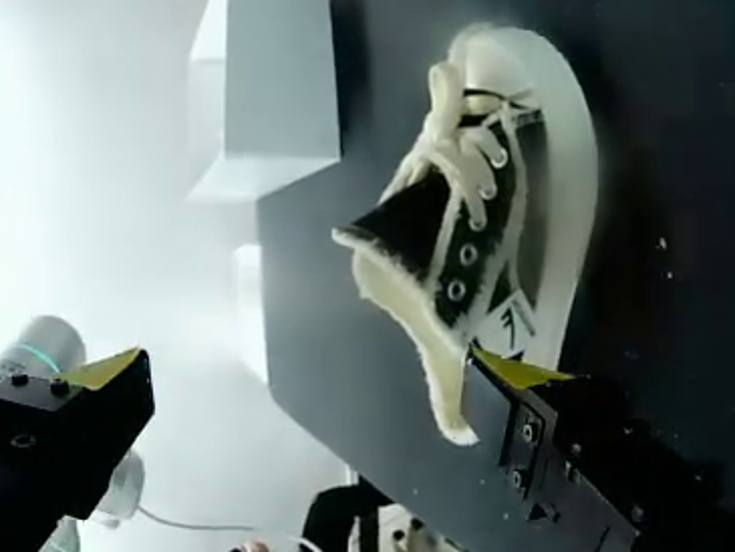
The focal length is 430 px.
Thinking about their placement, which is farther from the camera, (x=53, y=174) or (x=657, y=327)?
(x=53, y=174)

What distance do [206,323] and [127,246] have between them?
41.9 cm

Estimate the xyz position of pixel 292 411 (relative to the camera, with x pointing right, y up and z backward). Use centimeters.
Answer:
(-12.4, -24.2, -71.8)

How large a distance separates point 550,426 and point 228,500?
189.3 centimetres

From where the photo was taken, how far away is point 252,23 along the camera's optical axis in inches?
16.65

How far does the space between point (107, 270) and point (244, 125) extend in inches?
48.21

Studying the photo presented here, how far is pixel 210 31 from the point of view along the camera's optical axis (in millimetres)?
625

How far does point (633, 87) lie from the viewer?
0.598 ft

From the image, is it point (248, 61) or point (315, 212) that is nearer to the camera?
point (248, 61)

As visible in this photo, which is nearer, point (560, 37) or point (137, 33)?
point (560, 37)

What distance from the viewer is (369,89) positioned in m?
0.422

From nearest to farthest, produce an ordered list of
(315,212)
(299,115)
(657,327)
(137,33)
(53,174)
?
1. (657,327)
2. (299,115)
3. (315,212)
4. (53,174)
5. (137,33)

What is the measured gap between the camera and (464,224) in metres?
0.205

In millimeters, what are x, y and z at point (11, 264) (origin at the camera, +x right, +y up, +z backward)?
(-1251, -15, -1127)

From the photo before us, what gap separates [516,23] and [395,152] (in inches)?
6.98

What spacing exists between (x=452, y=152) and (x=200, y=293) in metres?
1.498

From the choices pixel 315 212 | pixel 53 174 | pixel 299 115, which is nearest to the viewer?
pixel 299 115

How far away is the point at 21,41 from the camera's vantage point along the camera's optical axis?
1.060 m

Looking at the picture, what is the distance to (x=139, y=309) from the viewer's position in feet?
4.624

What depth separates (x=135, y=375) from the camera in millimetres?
97

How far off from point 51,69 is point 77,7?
314 millimetres

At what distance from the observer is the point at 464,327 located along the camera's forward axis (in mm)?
210

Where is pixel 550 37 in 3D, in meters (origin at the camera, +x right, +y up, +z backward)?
(0.123, 0.144, -0.222)
